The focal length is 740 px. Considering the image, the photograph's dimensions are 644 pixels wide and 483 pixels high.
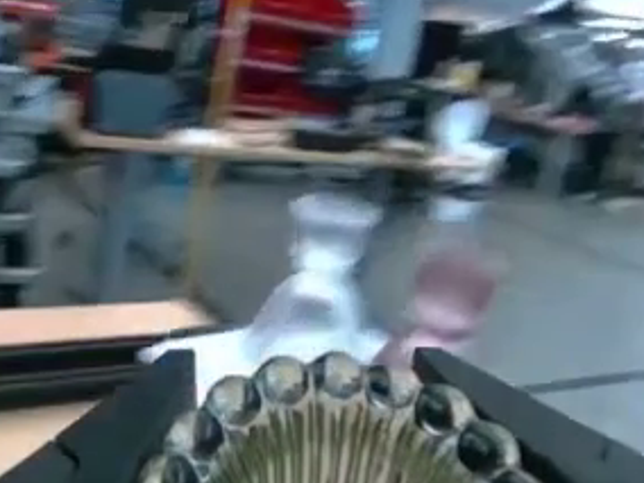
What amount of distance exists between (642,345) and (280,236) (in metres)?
1.921

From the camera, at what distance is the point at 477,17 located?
5614 millimetres

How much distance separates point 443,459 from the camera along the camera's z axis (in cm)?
7.5

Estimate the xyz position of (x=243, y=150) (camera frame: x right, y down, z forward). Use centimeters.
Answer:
(-25.4, -28.8, 232.3)

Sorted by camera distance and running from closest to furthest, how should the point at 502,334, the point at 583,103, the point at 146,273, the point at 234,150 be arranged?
the point at 234,150 → the point at 146,273 → the point at 502,334 → the point at 583,103

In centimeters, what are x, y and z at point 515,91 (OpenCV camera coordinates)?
(144.2, -113.4, 578.9)

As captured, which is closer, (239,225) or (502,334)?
(502,334)

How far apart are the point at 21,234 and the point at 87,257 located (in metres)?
1.140

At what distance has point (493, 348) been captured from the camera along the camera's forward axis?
10.973ft

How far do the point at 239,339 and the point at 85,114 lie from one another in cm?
190.1

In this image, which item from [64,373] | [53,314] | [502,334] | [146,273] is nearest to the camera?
[64,373]

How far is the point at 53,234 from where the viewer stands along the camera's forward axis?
11.382 ft

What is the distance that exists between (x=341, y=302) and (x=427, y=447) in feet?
0.945

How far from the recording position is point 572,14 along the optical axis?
558.2 centimetres

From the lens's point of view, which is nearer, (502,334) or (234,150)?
(234,150)

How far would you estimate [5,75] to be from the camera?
1956 millimetres

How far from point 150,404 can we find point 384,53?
572.4 centimetres

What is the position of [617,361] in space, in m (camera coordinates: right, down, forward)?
(1.330, 0.549, 3.518)

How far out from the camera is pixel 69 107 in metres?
2.214

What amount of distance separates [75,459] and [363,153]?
273.5cm

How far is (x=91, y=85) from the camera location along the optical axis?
2074 millimetres

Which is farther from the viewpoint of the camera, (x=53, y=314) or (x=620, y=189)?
(x=620, y=189)

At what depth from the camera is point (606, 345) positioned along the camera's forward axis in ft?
12.091
